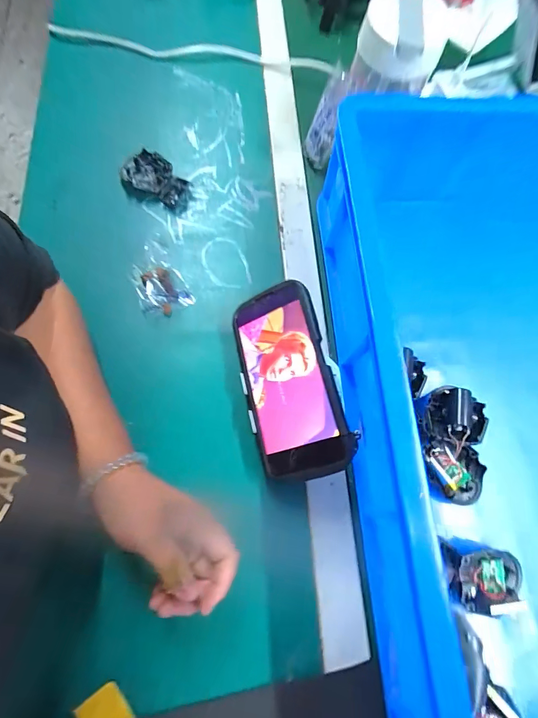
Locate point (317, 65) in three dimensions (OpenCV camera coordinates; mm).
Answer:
(67, -402, 492)

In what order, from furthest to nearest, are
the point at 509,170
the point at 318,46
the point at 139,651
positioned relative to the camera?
1. the point at 318,46
2. the point at 509,170
3. the point at 139,651

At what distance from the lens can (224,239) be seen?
0.41m

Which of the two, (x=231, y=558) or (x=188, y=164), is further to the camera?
(x=188, y=164)

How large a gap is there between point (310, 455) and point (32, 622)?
0.24 meters

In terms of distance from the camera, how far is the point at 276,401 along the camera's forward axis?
322mm

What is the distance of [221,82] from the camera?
493 millimetres

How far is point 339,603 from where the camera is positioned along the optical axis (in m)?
0.31

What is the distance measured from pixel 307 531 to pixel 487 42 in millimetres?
799

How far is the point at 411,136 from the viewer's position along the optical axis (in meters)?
0.36

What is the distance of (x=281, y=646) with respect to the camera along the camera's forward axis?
29.5 cm

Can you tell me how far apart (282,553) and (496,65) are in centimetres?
69.4

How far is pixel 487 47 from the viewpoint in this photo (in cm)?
57.7

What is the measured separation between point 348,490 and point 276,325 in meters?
0.17

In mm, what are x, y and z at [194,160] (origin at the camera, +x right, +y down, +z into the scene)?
(-95, -252, 450)

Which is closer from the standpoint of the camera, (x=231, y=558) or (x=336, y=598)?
(x=231, y=558)

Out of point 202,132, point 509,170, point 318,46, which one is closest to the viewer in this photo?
point 509,170

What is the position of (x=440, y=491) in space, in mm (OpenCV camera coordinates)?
(157, 121, 327)

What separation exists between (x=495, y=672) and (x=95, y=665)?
32.8 cm

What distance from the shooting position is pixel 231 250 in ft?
1.35

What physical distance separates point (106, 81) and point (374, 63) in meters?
0.38

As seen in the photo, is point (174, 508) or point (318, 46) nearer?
point (174, 508)

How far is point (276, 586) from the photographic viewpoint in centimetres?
31.5
